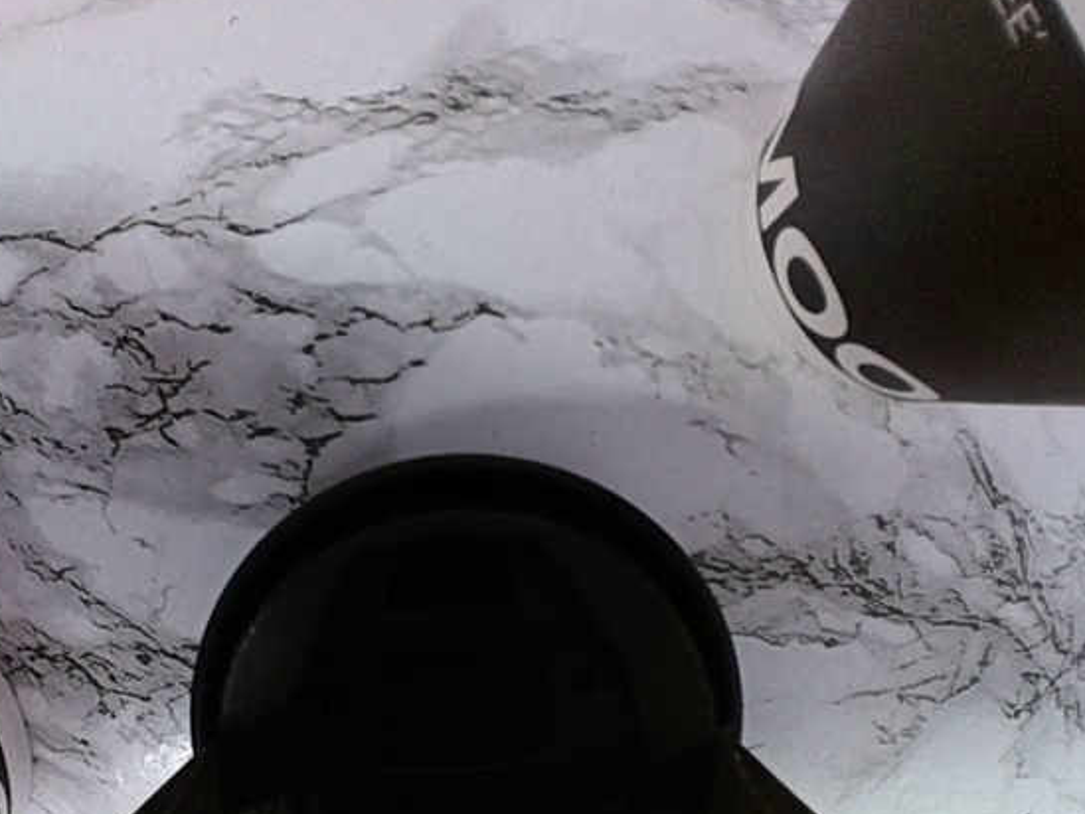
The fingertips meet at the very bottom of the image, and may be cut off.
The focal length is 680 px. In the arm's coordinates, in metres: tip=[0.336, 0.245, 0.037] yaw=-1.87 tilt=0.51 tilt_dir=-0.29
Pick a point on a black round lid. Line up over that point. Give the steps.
Black round lid: pixel (469, 682)
Where the gripper would land: (467, 786)
Gap right in the image ≈ 0.000 m
Gap up in the image ≈ 0.020 m
Image right, in the arm's axes = (cos(yaw), sin(yaw)) = (cos(-1.87), sin(-1.87)) = (-0.295, -0.956)
Image up, in the arm's axes = (-sin(yaw), cos(yaw)) = (0.956, -0.295)
Move = gap right × image right + gap up × image up = 0.000 × (-0.295, -0.956) + 0.020 × (0.956, -0.295) = (0.019, -0.006) m
Target = tip + move = (0.336, 0.245) + (0.019, -0.006) = (0.355, 0.239) m
Distance to move = √(0.019² + (-0.006)²) = 0.01992 m
Lined up already (within 0.02 m)? 0.01992 < 0.02, so yes
